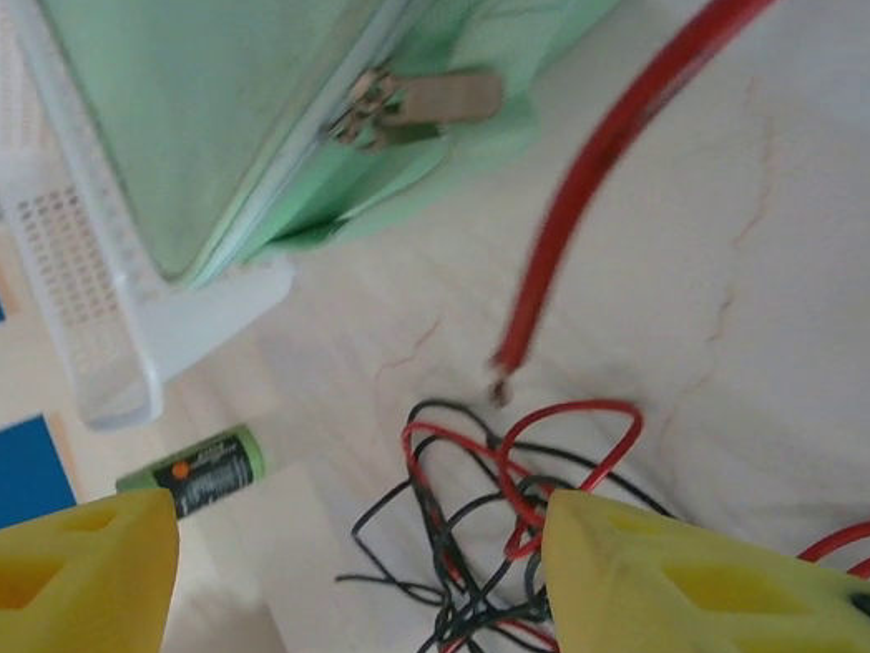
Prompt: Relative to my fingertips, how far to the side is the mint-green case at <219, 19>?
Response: The left-right offset of the mint-green case at <219, 19> with respect to the end effector is 3.7 centimeters left.

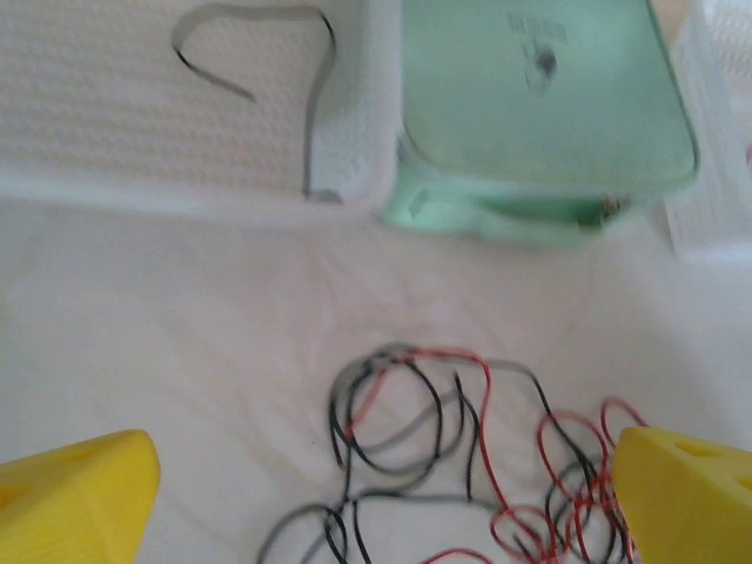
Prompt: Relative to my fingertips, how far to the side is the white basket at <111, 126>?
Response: The left-right offset of the white basket at <111, 126> with respect to the end effector is 19.2 centimeters left.

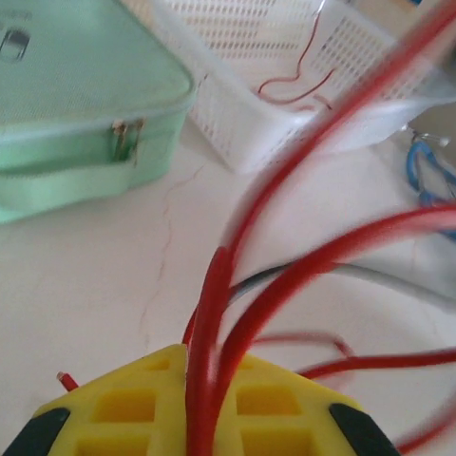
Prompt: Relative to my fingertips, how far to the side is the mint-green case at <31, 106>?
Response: The left-right offset of the mint-green case at <31, 106> with respect to the end effector is 10.8 centimeters left.

